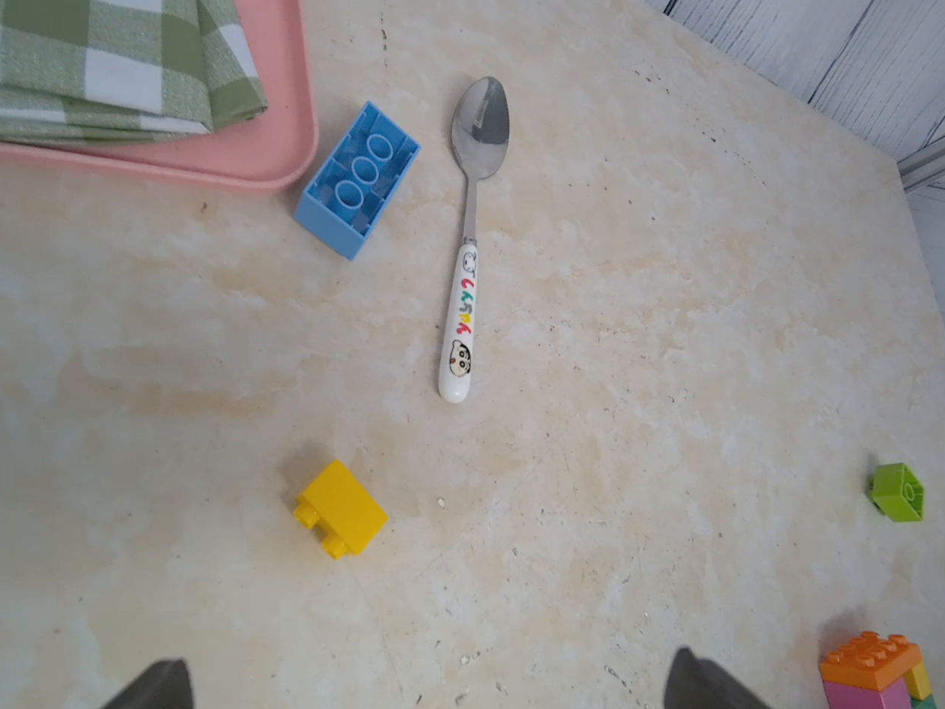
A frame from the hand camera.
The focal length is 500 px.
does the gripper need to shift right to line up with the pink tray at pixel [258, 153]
No.

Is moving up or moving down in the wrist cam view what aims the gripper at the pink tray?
Up.

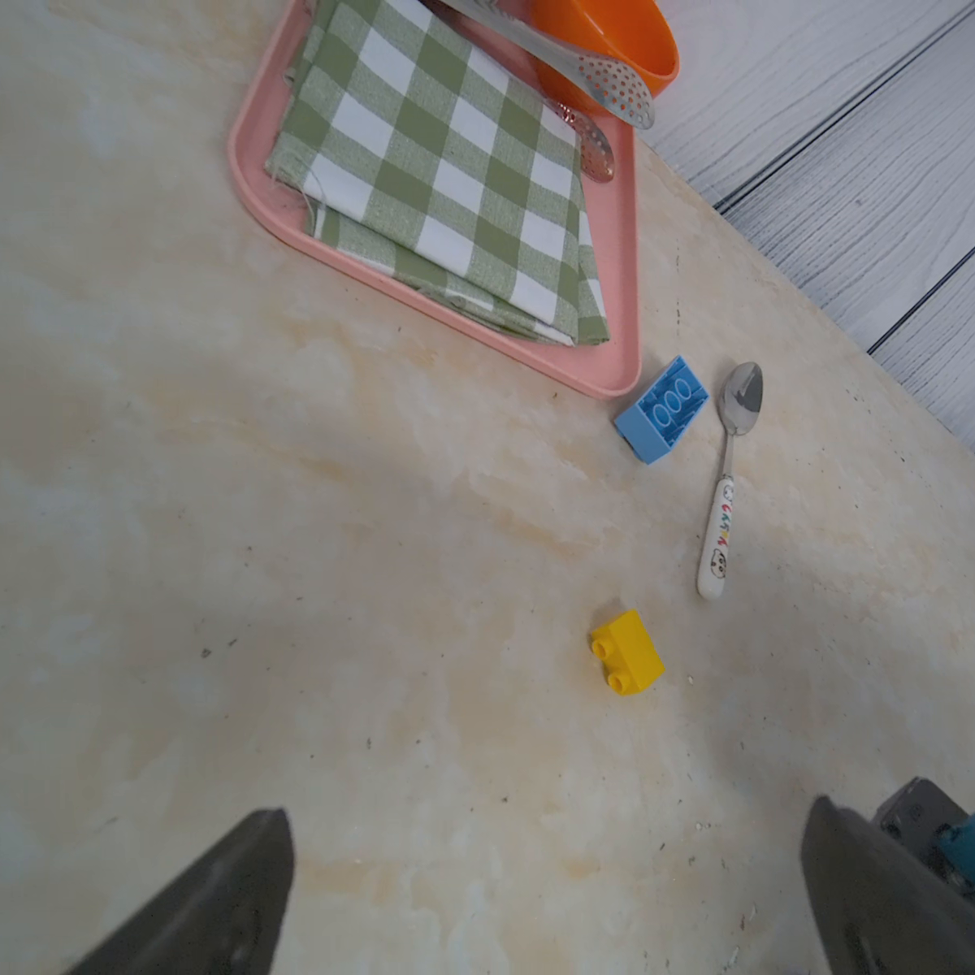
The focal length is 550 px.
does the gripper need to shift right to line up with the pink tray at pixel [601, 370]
Yes.

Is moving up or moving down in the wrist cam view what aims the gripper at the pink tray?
Up.

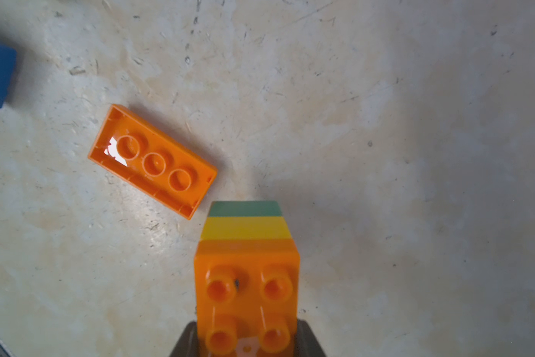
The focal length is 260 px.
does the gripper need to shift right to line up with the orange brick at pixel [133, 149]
No.

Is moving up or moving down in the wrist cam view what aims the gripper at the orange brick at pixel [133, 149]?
Up.

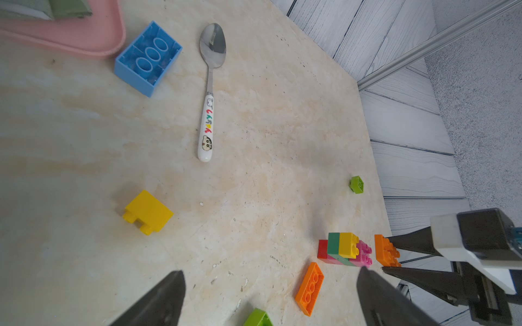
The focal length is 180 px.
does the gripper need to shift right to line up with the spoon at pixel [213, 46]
No.

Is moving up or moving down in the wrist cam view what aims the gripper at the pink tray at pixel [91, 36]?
Up.

